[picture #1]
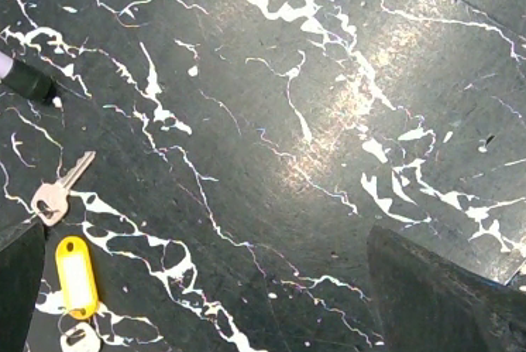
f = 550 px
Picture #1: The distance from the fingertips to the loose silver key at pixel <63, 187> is 208 millimeters.
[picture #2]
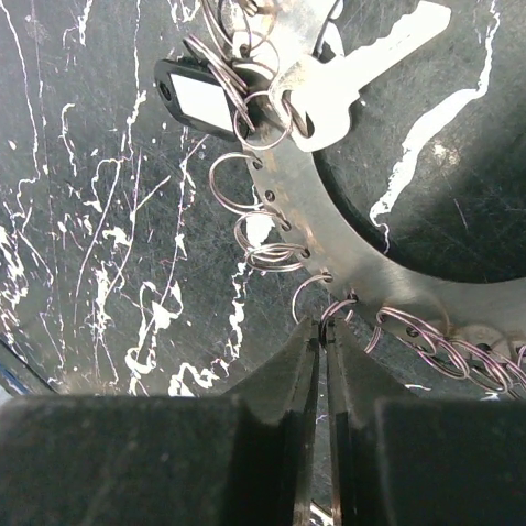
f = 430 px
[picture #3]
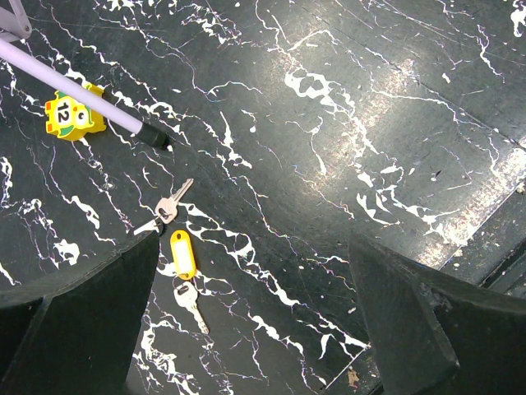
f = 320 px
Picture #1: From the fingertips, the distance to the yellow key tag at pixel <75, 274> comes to 198 millimeters.
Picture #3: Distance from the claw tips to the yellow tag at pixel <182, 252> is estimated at 184 millimeters.
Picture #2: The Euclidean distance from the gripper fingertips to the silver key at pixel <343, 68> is 80 millimeters.
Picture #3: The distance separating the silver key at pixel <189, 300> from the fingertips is 195 millimeters.
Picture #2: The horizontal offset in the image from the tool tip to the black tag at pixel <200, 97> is 38 millimeters to the left.
